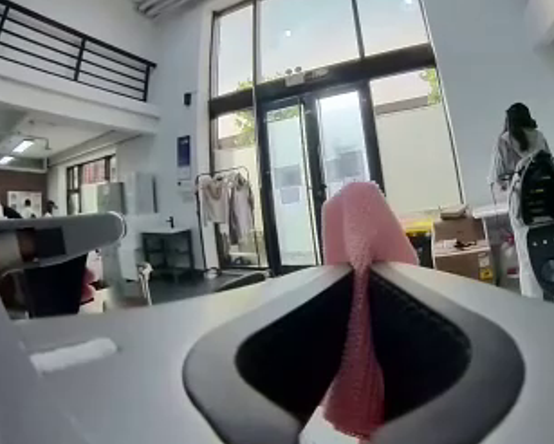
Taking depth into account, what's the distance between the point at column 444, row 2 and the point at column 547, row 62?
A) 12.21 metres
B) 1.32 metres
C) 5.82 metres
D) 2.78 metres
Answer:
B) 1.32 metres
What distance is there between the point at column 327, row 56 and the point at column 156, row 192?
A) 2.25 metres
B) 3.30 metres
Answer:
B) 3.30 metres
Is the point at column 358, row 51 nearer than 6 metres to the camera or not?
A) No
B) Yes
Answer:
B) Yes
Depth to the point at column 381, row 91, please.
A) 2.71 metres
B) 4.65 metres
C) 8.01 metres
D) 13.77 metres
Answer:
A) 2.71 metres
